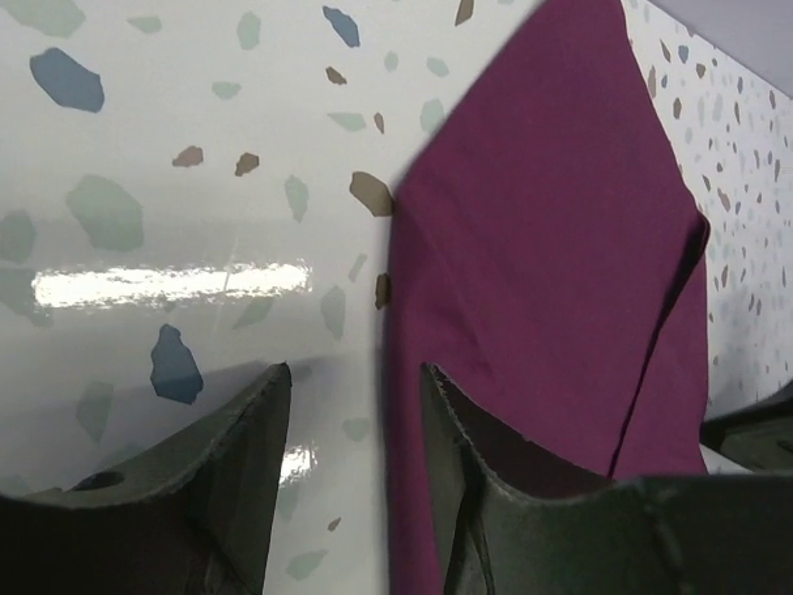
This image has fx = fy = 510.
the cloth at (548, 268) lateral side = right
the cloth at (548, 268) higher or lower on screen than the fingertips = higher
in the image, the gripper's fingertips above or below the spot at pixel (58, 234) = below
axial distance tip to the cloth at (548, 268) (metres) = 0.084
